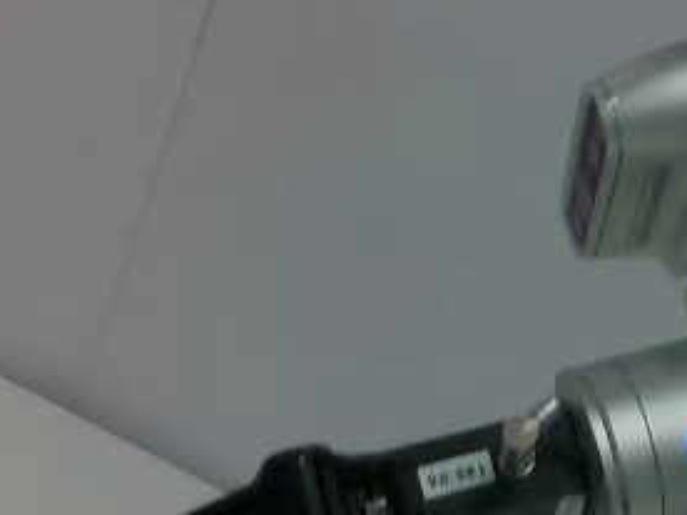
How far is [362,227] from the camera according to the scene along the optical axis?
92.0 centimetres

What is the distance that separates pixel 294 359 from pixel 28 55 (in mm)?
279

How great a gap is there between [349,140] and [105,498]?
259 millimetres

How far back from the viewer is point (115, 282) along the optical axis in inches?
39.30

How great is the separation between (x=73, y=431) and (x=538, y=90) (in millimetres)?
357

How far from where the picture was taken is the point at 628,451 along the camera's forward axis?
0.462 meters

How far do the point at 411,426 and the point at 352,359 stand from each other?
57 mm

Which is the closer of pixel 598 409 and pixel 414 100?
pixel 598 409

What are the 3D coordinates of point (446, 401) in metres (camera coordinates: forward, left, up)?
(0.888, -0.060, -0.085)

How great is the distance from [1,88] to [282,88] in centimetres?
20.9

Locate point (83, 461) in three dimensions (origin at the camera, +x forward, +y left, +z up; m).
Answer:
(0.898, 0.152, -0.120)

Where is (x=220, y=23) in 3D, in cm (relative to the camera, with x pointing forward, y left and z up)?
(97.2, 7.6, 14.5)

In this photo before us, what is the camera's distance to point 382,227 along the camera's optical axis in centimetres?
91.4

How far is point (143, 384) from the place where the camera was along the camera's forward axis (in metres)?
0.986

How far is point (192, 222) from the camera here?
0.975 meters

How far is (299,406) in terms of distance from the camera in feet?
3.061

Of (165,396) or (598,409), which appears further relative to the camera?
(165,396)

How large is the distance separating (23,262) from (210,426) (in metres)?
0.177

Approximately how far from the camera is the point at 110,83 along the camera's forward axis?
1006 mm

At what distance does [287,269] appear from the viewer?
37.08 inches
